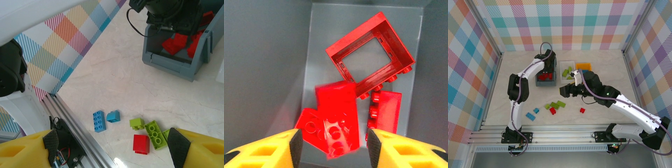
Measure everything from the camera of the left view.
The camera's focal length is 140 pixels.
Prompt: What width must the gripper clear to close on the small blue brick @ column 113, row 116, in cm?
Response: It measures about 4.0 centimeters.

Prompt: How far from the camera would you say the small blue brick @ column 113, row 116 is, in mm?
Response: Roughly 406 millimeters.

